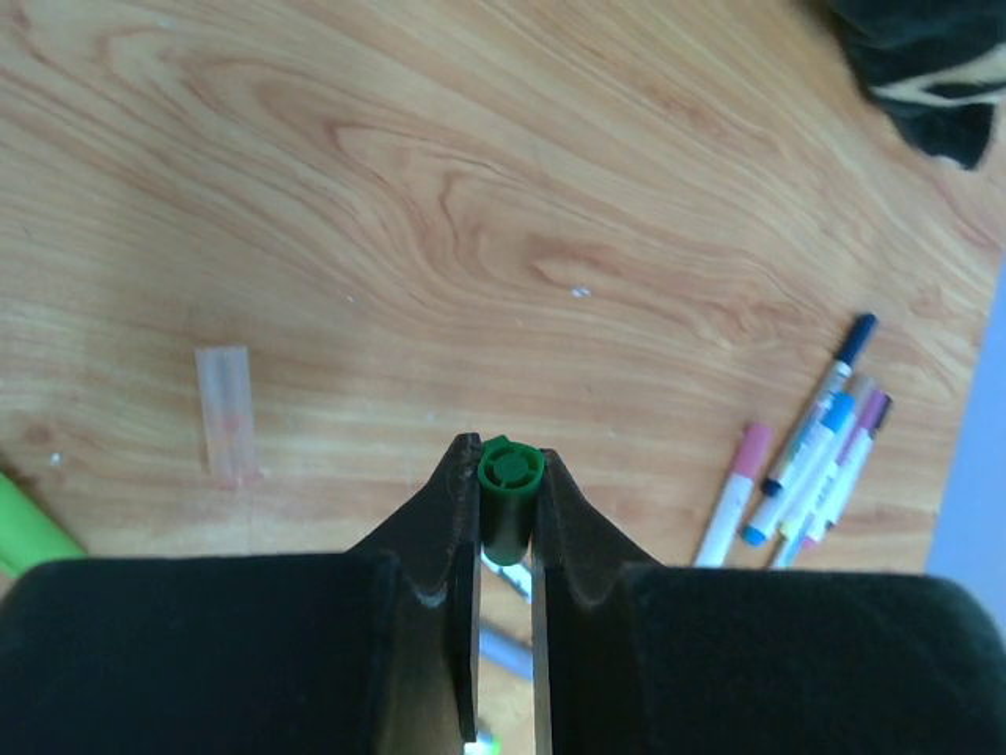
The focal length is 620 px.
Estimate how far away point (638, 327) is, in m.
0.271
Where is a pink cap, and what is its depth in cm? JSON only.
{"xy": [752, 452], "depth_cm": 33.3}
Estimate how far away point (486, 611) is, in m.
0.244
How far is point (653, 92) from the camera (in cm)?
25.1
